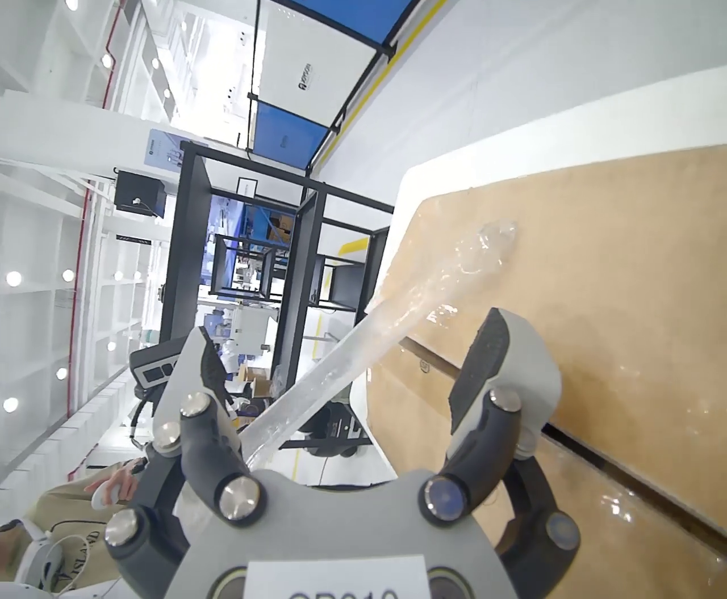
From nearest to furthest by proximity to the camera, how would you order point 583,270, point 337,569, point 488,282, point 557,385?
point 337,569 < point 557,385 < point 583,270 < point 488,282

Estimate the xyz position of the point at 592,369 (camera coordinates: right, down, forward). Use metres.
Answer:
(0.095, 0.029, 0.102)

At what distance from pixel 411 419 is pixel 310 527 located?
17.2 centimetres

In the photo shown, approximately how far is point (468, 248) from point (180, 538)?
18.7 cm

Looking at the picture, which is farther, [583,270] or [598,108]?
[598,108]

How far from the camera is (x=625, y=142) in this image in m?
0.230

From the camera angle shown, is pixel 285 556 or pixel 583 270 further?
pixel 583 270

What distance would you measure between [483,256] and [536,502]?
0.421 feet

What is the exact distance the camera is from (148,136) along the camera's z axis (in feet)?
9.353

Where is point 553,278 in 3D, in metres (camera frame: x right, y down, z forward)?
(0.095, -0.008, 0.125)

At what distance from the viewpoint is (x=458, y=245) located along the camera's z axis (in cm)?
18.8

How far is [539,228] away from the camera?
13.9 centimetres

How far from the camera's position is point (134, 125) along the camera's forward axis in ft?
9.136

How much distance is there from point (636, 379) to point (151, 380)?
1.205 feet

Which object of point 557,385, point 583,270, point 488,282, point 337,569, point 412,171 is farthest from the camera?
point 412,171

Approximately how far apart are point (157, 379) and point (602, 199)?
381 millimetres

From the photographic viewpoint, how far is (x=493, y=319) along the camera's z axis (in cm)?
9.2

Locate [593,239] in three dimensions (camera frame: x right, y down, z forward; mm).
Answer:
(107, -25, 114)

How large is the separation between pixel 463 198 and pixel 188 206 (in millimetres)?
677

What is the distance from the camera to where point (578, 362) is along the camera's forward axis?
0.107 m

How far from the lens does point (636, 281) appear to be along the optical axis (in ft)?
0.313

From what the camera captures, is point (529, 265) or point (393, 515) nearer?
point (393, 515)

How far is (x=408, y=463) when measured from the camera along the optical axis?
20.8 cm
